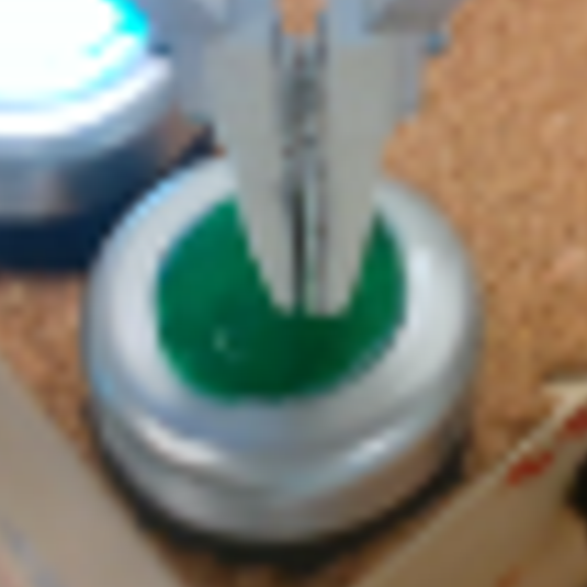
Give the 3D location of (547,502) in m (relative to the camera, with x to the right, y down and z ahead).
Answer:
(0.057, 0.047, 0.270)

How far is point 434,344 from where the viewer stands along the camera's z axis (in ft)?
0.628

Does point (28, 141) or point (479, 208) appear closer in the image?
point (28, 141)

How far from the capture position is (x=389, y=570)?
8.32 inches

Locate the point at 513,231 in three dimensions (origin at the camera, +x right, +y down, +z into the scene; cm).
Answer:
(4.6, -1.3, 24.6)

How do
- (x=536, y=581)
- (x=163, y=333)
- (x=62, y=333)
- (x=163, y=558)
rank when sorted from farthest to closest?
1. (x=536, y=581)
2. (x=62, y=333)
3. (x=163, y=558)
4. (x=163, y=333)

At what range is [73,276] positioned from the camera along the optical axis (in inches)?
9.19

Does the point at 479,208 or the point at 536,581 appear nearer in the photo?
the point at 479,208

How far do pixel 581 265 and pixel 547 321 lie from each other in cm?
1.6

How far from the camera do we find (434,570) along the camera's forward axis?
23.6 centimetres

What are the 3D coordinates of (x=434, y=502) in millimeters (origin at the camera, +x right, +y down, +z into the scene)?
(25, 37, 212)

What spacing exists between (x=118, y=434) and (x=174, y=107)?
0.067 metres

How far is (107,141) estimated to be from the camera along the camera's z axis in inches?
8.51

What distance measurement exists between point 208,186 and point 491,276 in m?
0.067

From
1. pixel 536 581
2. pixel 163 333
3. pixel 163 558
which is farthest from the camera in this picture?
pixel 536 581

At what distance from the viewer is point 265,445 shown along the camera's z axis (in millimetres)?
180

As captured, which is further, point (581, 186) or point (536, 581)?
point (536, 581)

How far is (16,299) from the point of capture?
23.3cm

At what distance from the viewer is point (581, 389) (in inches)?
8.99

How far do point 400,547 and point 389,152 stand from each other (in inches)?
3.55

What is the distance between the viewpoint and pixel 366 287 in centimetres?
19.1

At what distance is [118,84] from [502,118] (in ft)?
0.301

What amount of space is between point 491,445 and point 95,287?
7.9 centimetres
